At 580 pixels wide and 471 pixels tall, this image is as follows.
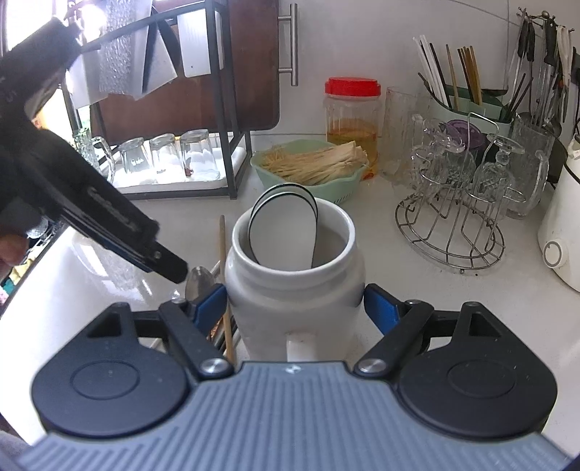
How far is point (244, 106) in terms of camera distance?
0.403 metres

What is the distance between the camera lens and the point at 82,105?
0.312 meters

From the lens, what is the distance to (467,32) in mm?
329

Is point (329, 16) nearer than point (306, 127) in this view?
Yes

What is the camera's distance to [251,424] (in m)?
0.038

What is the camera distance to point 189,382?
49 millimetres

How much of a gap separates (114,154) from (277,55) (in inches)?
14.57

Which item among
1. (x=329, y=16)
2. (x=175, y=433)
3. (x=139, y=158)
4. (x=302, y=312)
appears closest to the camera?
(x=175, y=433)

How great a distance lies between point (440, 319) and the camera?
84mm

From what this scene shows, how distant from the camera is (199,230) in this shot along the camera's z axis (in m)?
0.346

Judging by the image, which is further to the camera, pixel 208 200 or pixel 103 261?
pixel 208 200

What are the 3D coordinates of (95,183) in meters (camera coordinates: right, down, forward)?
(-0.088, -0.017, 0.095)

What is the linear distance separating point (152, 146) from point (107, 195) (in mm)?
363

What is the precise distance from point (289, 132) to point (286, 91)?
3.31 inches

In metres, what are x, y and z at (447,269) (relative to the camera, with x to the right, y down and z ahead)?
(0.178, 0.054, 0.271)

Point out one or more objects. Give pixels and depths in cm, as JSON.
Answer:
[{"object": "chopstick holder", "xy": [468, 98], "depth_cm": 37.7}, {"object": "steel spoon", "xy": [198, 282], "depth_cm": 24.8}]

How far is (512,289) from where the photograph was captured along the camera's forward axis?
232mm

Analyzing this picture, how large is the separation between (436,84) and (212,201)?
398 mm
